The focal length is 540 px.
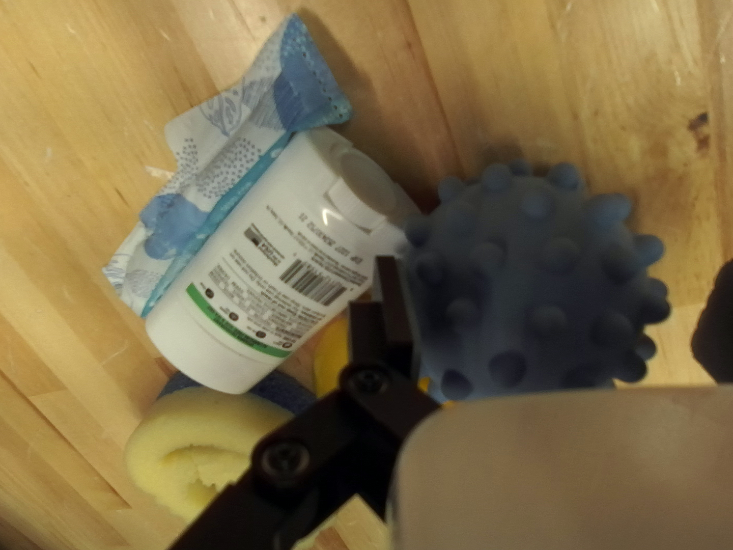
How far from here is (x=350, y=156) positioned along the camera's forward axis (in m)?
0.176

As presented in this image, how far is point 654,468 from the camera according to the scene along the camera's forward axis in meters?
0.070

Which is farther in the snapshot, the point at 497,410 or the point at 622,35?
the point at 622,35

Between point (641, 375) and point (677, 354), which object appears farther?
point (677, 354)

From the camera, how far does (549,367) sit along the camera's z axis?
134 mm

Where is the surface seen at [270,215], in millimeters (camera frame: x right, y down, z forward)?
(-32, -20, 177)

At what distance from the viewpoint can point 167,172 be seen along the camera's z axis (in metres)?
0.207

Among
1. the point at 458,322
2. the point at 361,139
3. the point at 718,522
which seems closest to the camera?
the point at 718,522

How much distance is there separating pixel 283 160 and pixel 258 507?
0.112m

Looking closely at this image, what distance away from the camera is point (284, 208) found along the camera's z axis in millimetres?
174

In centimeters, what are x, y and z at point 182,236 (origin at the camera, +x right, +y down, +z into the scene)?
(-6.8, -1.4, 19.7)

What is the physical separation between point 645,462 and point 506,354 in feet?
0.211

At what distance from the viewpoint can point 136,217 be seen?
0.729ft

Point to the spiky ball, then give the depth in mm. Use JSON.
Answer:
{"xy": [537, 280], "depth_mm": 132}

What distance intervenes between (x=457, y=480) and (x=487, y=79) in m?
0.136

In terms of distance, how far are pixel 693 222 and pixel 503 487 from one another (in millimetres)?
154

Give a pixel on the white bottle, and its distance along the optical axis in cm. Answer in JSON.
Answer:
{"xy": [266, 270], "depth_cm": 18.6}

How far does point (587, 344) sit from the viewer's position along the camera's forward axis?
0.134m

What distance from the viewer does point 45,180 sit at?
0.720ft
